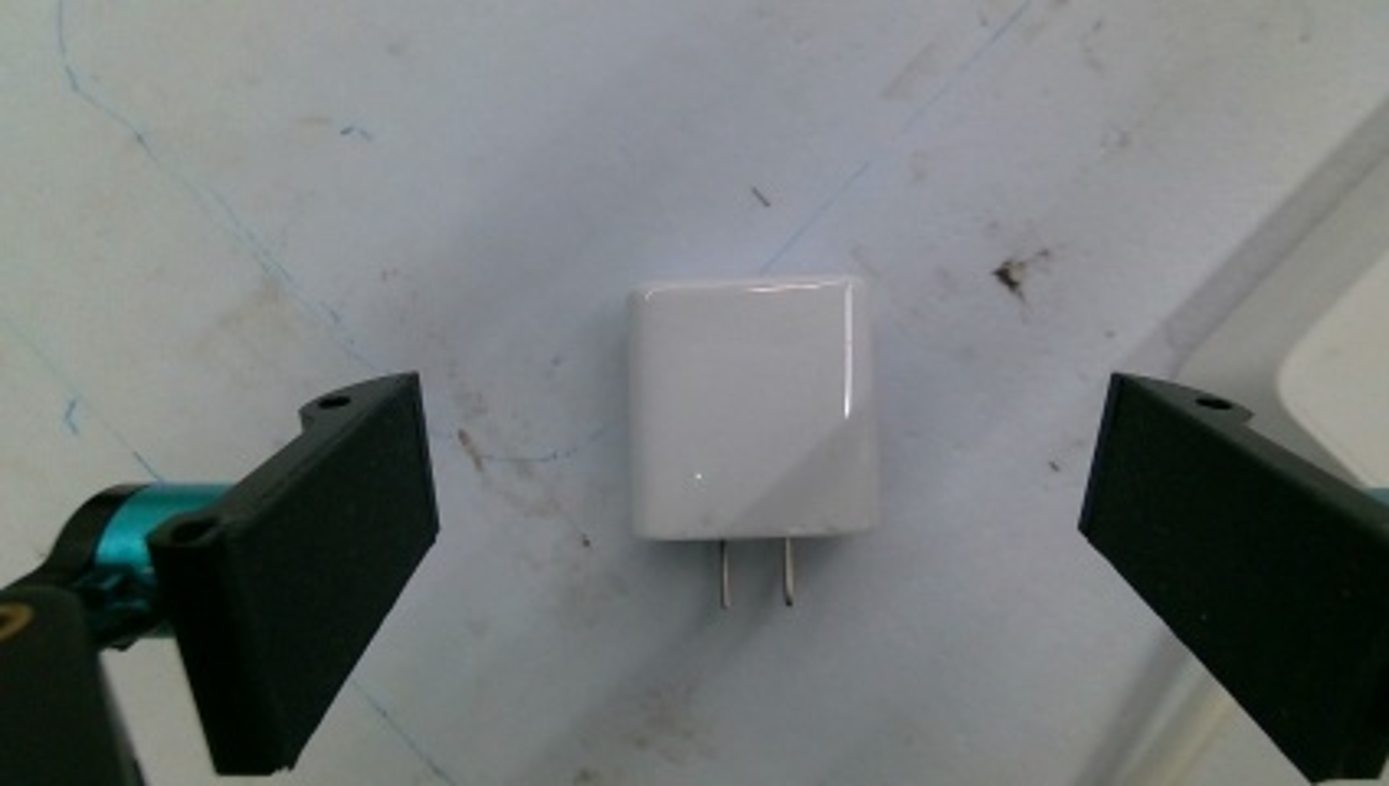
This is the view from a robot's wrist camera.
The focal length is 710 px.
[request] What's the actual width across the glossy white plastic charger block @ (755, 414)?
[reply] 4.4 cm
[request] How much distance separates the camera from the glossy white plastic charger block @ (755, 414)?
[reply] 13.1 cm
